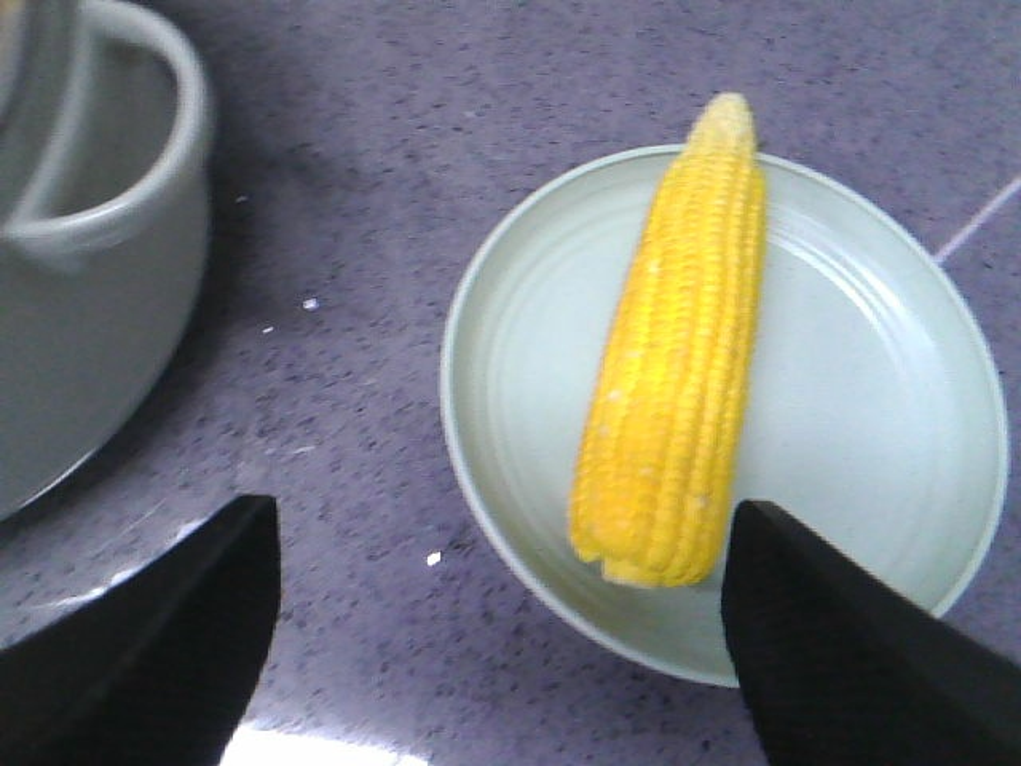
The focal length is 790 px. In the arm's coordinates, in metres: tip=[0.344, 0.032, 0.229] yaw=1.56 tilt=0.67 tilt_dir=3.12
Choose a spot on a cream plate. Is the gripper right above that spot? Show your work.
Cream plate: pixel (873, 438)
Where the gripper would land: (497, 584)
Offset right in the picture ~ 0.137 m
Offset up in the picture ~ 0.053 m
Picture right, in the arm's axes = (cos(yaw), sin(yaw)) = (cos(1.56), sin(1.56)) = (0.011, 1.000)
Picture up, in the arm's axes = (-sin(yaw), cos(yaw)) = (-1.000, 0.011)
Move = offset right * picture right + offset up * picture up = 0.137 * (0.011, 1.000) + 0.053 * (-1.000, 0.011) = (-0.051, 0.138) m
Target = tip + move = (0.344, 0.032) + (-0.051, 0.138) = (0.293, 0.170) m
Length of the move = sqrt((-0.051)**2 + 0.138**2) = 0.147 m
Lined up (within 0.02 m)? 0.147 >= 0.02, so no
